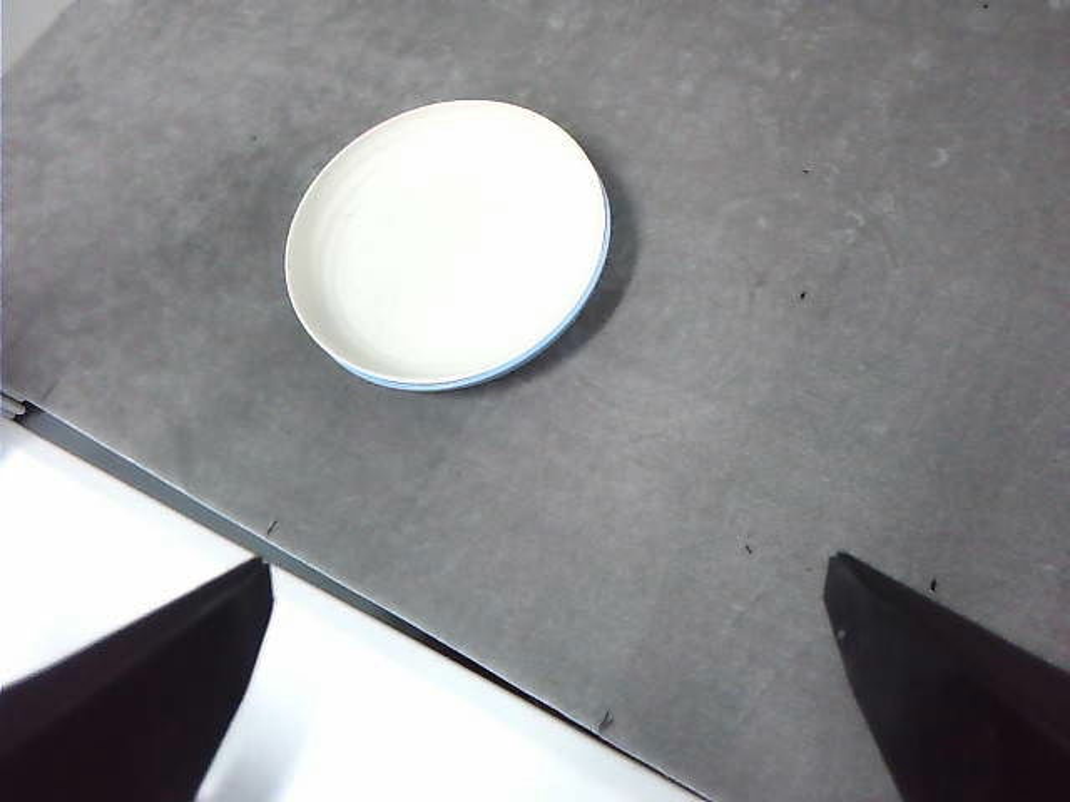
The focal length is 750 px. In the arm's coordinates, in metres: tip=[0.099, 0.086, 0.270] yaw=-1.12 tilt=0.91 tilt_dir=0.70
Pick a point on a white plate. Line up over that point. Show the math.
White plate: pixel (447, 243)
Going straight down, the gripper lands at: (716, 730)
Gap right in the image: about -0.141 m
Gap up in the image: about 0.289 m
Image right, in the arm's axes = (cos(yaw), sin(yaw)) = (cos(-1.12), sin(-1.12)) = (0.436, -0.900)
Image up, in the arm's axes = (-sin(yaw), cos(yaw)) = (0.900, 0.436)
Move = gap right * image right + gap up * image up = -0.141 * (0.436, -0.900) + 0.289 * (0.900, 0.436) = (0.199, 0.253) m
New position = tip + move = (0.099, 0.086) + (0.199, 0.253) = (0.298, 0.339) m
Length of the move = sqrt(0.199^2 + 0.253^2) = 0.322 m
Lined up before moving (within 0.02 m)? 0.322 >= 0.02, so no
